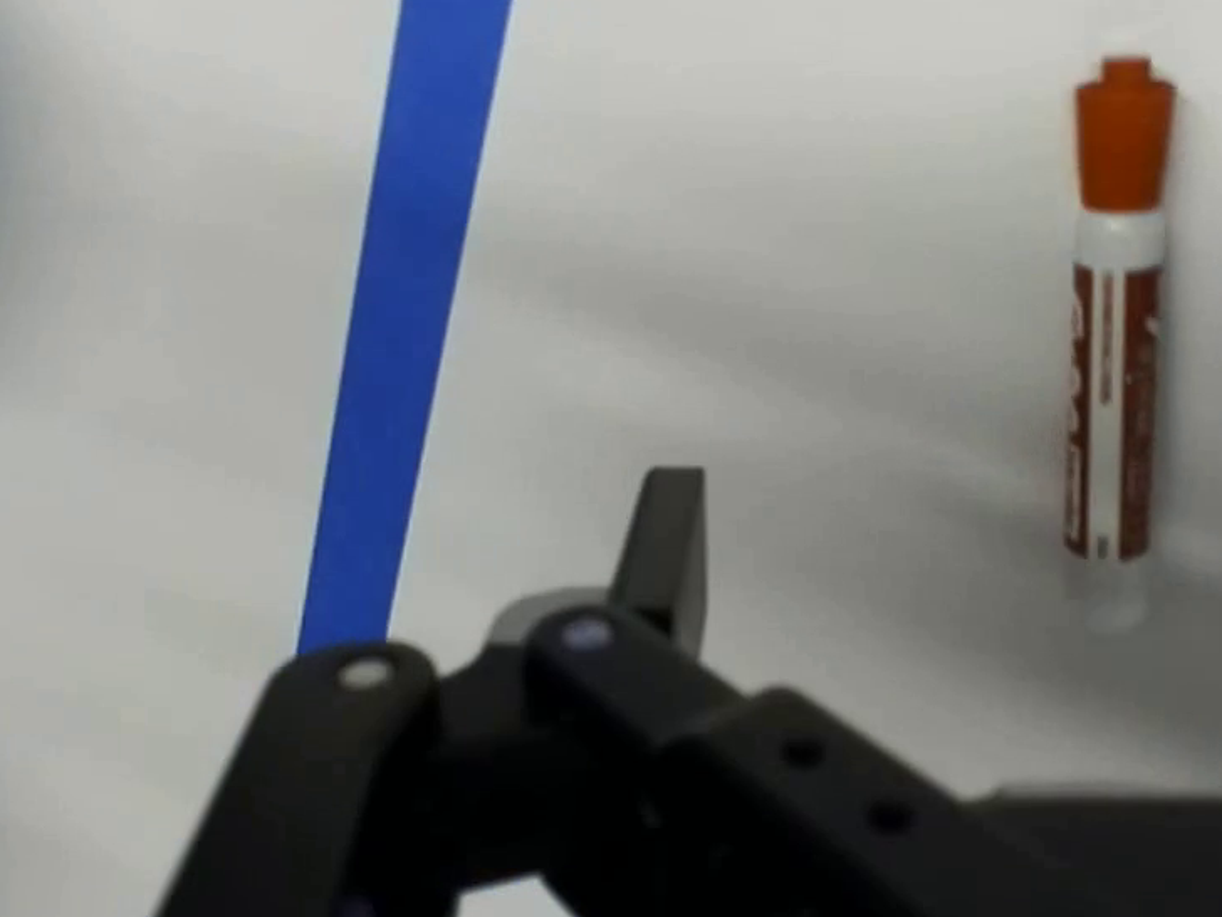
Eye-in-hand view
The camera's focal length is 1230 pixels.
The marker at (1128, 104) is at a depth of 226 mm.
